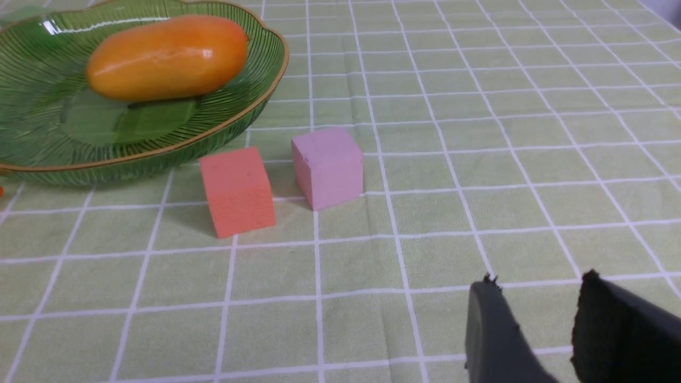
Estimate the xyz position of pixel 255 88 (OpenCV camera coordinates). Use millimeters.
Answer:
(-75, -88, 382)

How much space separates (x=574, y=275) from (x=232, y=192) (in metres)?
0.20

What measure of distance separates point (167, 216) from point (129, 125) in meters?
0.11

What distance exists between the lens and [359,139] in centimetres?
36.1

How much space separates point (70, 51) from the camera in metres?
0.42

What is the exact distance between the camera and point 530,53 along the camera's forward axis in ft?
1.50

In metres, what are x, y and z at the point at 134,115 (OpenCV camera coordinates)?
(-0.169, -0.066, 0.378)

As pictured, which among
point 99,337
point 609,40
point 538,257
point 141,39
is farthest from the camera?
point 609,40

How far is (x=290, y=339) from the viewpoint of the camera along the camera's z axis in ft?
0.79

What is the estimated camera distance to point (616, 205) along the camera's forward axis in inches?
12.23

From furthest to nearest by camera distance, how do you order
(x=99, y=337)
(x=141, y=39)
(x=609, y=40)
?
1. (x=609, y=40)
2. (x=141, y=39)
3. (x=99, y=337)

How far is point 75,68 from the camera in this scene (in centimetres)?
41.6

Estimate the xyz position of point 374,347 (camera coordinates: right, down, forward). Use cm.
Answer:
(1.2, 7.3, 23.8)

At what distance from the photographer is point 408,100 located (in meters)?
0.40

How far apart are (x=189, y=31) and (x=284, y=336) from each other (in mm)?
240

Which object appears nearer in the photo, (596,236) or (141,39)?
(596,236)

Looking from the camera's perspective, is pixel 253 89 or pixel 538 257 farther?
pixel 253 89

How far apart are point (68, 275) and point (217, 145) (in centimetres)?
11.7

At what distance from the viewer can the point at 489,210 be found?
0.31 metres

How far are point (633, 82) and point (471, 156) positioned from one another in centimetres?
18.6

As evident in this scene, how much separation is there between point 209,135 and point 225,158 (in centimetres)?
2.6

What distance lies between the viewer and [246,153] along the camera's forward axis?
0.29m

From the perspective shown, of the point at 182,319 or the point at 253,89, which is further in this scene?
the point at 253,89
